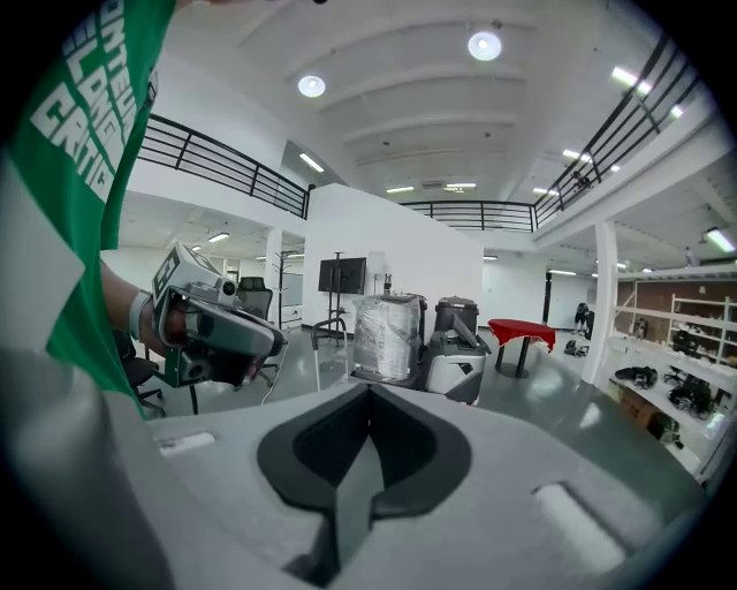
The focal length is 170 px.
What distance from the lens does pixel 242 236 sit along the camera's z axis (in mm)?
4460

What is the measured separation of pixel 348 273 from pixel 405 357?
2.09 metres

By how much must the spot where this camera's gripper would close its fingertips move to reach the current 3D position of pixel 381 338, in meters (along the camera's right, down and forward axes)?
(0.141, 0.319, 1.617)

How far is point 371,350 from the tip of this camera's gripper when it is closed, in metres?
1.73

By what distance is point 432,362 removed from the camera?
1551 mm

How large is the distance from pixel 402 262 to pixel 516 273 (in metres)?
4.20

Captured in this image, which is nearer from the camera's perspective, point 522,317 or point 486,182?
point 522,317

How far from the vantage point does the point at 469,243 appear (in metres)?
2.73

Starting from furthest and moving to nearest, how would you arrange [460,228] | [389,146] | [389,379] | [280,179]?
[389,146] → [460,228] → [280,179] → [389,379]

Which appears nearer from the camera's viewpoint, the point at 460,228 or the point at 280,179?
the point at 280,179

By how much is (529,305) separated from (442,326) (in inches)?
180.24

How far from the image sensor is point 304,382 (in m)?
1.92

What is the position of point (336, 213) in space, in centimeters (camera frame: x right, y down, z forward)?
(-74.6, -207.3, 380.8)

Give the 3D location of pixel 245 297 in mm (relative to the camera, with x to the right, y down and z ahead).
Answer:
(-1555, -46, 1939)

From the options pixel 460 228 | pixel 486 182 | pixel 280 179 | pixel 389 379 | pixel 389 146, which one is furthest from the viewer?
pixel 486 182

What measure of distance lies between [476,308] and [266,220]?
13.669ft

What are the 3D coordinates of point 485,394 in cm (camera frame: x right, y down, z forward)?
(137.0, 109.2, 166.5)

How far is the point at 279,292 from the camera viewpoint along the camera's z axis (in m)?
3.07

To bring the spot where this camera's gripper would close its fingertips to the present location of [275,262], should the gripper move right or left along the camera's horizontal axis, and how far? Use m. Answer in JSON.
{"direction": "left", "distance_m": 1.975}

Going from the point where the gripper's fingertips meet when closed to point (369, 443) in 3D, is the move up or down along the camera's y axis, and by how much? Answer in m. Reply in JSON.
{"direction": "down", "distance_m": 1.014}

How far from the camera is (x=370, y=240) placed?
3.48m

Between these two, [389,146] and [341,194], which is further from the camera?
[389,146]

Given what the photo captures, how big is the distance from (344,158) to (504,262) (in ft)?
21.89

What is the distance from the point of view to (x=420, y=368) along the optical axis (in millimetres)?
2349

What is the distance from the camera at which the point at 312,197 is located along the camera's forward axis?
412.3 centimetres

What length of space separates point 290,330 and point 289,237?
2.48 meters

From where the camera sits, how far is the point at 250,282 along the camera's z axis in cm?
197.7
